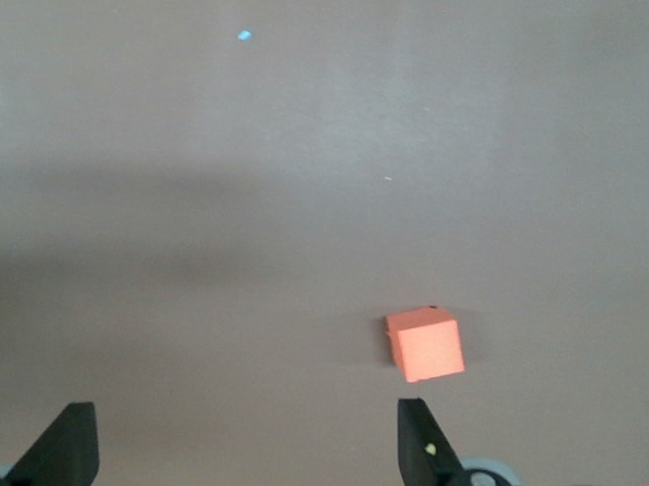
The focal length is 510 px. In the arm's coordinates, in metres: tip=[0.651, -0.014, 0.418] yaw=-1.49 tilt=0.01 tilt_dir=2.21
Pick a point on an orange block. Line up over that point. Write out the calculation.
Orange block: pixel (425, 334)
Going straight down, the gripper lands at: (272, 228)
Gap right in the picture ≈ 0.161 m
Gap up in the picture ≈ -0.106 m
Picture right, in the arm's axes = (cos(yaw), sin(yaw)) = (cos(-1.49), sin(-1.49)) = (0.081, -0.997)
Picture up, in the arm's axes = (-sin(yaw), cos(yaw)) = (0.997, 0.081)
Move = gap right * picture right + gap up * picture up = 0.161 * (0.081, -0.997) + (-0.106) * (0.997, 0.081) = (-0.093, -0.169) m
Goal = tip + move = (0.651, -0.014) + (-0.093, -0.169) = (0.558, -0.183) m
Distance to move = sqrt((-0.093)^2 + (-0.169)^2) = 0.193 m
Lined up before moving (within 0.02 m)? 0.193 >= 0.02, so no
